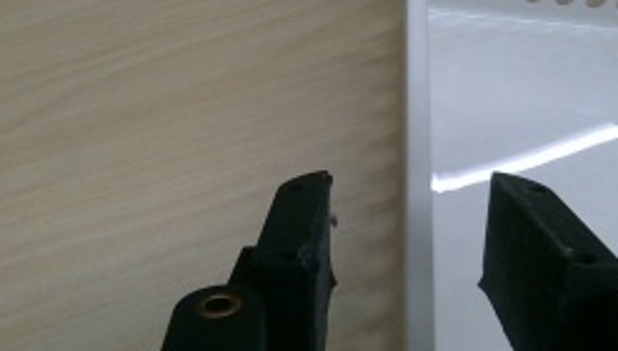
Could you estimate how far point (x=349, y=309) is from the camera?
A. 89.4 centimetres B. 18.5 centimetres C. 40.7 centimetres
B.
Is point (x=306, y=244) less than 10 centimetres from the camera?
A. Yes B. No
A.
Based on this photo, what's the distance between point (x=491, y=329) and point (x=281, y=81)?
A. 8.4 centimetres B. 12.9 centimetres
B.
